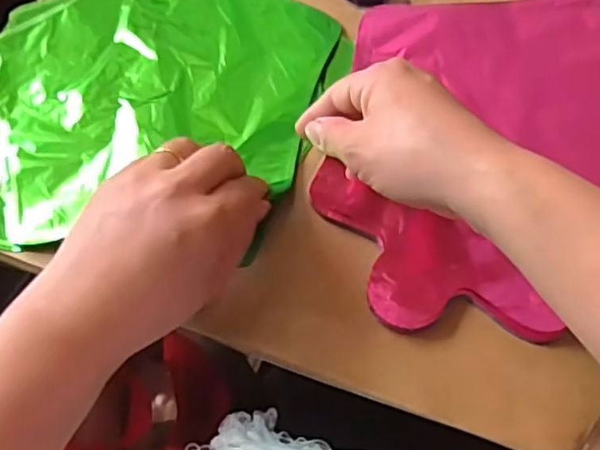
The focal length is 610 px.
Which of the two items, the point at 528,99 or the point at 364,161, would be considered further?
the point at 528,99

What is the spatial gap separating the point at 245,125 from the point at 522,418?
23.3 cm

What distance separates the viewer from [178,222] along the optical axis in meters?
0.287

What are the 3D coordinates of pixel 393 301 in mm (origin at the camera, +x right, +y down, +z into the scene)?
(50, 40, 331)

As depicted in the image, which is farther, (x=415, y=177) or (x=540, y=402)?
(x=540, y=402)

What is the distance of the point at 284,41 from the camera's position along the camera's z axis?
16.45 inches

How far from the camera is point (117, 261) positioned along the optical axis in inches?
11.03

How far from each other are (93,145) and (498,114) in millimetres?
258

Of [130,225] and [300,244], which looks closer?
[130,225]

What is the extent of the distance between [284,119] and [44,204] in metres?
0.151

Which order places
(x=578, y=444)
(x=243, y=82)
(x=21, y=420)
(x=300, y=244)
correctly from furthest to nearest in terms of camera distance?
(x=243, y=82)
(x=300, y=244)
(x=578, y=444)
(x=21, y=420)

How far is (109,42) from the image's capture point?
0.431 meters

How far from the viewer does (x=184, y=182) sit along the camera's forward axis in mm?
299

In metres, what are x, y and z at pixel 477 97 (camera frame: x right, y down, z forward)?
(0.117, -0.084, 0.389)

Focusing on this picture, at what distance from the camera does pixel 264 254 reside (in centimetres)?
36.2

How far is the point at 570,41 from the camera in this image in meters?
0.397

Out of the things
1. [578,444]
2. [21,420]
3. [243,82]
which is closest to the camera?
[21,420]

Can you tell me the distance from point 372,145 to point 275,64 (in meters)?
0.153

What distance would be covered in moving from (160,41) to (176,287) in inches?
8.19

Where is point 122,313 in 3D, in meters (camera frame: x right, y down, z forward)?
(-0.076, 0.037, 0.283)

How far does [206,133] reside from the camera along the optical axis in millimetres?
392

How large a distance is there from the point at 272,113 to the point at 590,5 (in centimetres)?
23.8

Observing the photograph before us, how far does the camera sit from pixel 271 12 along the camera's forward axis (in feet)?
1.417
